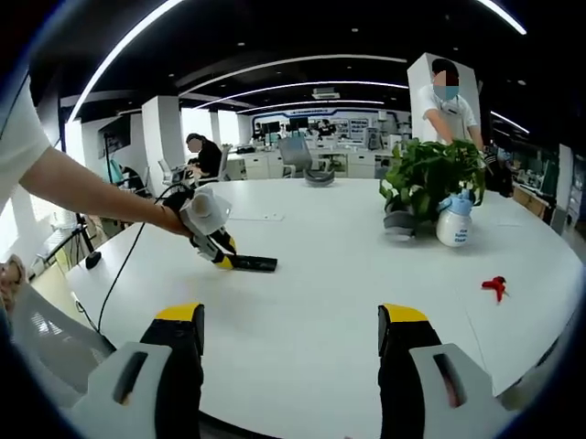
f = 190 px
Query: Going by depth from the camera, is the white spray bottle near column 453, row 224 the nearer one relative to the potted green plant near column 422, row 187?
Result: Yes.
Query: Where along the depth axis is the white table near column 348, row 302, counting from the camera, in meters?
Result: 0.309
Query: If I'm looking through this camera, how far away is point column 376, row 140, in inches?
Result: 110.3
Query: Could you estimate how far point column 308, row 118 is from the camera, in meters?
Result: 4.582
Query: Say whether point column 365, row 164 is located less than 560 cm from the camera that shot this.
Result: Yes.
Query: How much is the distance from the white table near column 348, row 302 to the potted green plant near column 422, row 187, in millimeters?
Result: 369
